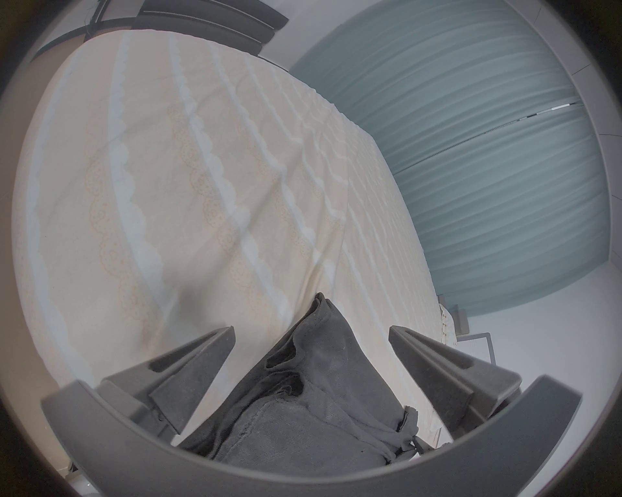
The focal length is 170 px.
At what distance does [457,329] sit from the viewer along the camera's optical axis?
1224mm

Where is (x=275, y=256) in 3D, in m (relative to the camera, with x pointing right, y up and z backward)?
(-0.033, -0.007, -0.158)

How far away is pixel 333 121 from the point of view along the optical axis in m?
0.45

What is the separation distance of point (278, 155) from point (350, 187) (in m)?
0.19

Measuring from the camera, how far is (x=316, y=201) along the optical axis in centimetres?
23.1

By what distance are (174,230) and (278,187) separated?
0.12m

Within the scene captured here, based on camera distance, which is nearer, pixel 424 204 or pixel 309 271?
pixel 309 271

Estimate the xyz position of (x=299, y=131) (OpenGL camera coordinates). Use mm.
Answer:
(-21, 209, -263)

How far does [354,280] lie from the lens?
9.99 inches

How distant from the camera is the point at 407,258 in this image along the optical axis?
1.937 ft

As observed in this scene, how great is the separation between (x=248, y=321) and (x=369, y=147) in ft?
3.08

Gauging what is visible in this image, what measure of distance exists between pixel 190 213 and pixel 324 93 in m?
1.96

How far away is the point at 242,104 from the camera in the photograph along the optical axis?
0.18m

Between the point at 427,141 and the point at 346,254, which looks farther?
the point at 427,141

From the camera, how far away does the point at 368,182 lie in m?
0.48

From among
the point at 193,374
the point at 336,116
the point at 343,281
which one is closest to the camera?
the point at 193,374

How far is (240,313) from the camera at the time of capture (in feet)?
0.39

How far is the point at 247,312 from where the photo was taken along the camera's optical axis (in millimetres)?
121

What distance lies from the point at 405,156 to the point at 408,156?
0.02m

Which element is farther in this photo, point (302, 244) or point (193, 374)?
point (302, 244)

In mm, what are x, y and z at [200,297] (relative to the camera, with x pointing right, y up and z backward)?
(-75, -33, -99)

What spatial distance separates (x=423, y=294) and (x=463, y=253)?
1.02 meters

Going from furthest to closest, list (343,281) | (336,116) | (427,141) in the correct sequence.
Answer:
1. (427,141)
2. (336,116)
3. (343,281)
